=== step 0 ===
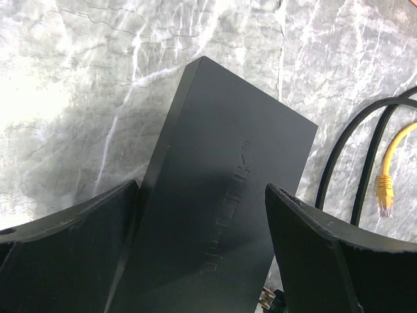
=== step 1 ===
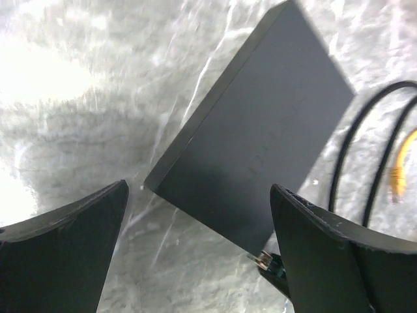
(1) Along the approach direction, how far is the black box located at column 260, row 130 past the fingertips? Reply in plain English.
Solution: About 4.3 cm along the axis.
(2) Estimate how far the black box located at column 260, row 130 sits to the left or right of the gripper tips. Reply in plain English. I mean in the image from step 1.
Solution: Roughly 4.1 cm to the right.
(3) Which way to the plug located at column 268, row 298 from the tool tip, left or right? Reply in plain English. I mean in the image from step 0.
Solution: My answer: right.
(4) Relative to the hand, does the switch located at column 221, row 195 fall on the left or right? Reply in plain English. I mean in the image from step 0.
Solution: Right, that's it.
